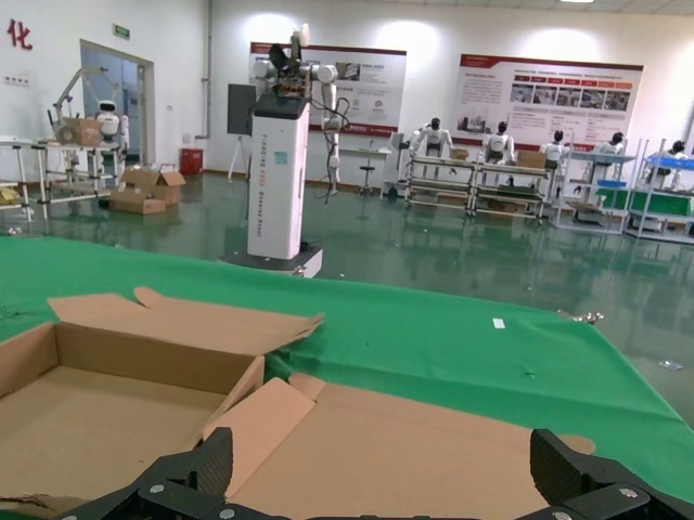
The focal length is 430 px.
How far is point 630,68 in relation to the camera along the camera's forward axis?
18.630ft

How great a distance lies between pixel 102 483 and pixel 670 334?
10.894 feet

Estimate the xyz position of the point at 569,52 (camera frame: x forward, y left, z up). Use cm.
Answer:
(574.6, -301.5, 287.7)

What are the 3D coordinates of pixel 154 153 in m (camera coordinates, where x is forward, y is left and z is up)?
(6.117, 2.820, 1.586)

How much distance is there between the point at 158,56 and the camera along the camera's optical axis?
5.865 metres

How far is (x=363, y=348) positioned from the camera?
59.0cm

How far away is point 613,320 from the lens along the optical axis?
285.1cm

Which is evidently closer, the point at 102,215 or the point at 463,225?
the point at 102,215

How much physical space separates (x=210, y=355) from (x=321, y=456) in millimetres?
169

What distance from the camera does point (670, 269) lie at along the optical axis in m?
4.152

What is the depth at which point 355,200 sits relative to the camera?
19.789 feet

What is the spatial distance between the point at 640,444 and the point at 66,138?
537.6cm

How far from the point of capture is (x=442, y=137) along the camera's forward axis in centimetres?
587.1

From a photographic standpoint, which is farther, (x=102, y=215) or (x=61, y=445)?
(x=102, y=215)

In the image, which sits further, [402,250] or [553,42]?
[553,42]

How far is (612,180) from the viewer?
17.735ft

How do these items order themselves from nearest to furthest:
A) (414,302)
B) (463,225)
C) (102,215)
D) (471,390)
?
(471,390) → (414,302) → (102,215) → (463,225)

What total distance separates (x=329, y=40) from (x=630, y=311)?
5.275 m

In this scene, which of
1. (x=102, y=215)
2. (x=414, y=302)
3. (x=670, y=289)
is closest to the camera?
(x=414, y=302)

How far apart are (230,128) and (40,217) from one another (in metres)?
3.283

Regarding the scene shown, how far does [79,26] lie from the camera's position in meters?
4.834

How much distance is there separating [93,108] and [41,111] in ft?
2.221

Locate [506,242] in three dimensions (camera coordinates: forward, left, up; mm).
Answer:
(4668, -1734, 226)
